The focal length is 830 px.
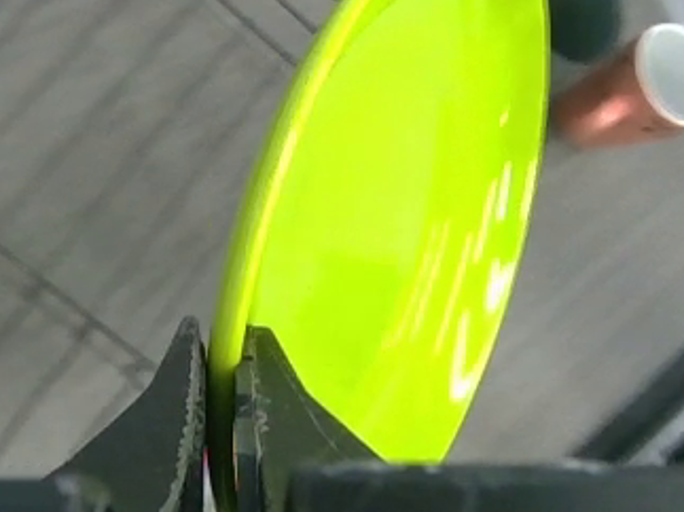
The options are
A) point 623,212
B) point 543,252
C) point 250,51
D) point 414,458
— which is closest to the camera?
point 414,458

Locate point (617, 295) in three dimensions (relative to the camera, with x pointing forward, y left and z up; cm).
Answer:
(60.2, -18.9, -2.7)

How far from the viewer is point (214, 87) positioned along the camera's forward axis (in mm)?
475

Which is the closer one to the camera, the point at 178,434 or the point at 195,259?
the point at 178,434

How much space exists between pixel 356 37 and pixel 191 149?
0.30m

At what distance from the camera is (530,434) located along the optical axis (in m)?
0.54

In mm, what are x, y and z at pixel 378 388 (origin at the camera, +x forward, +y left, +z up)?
(227, -9, -35)

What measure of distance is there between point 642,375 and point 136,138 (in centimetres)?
38.2

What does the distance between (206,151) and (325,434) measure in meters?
0.39

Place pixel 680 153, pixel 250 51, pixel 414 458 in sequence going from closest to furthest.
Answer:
pixel 414 458 < pixel 250 51 < pixel 680 153

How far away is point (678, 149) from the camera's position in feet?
2.17

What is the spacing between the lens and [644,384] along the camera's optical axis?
1.964 feet

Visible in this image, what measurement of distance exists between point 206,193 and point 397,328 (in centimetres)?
25.1

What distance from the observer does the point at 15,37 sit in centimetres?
42.2

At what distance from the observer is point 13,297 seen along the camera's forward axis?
397 millimetres

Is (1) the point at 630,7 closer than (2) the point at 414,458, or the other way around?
(2) the point at 414,458

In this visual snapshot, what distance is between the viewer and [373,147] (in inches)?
7.99

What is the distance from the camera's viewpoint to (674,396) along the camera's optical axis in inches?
23.89

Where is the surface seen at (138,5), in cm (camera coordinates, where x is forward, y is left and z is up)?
(46.1, 11.6, 14.3)

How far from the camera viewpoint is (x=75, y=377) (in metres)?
0.41

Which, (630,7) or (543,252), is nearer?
(543,252)

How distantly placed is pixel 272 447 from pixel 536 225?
509 millimetres

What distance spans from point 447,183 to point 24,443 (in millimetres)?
264
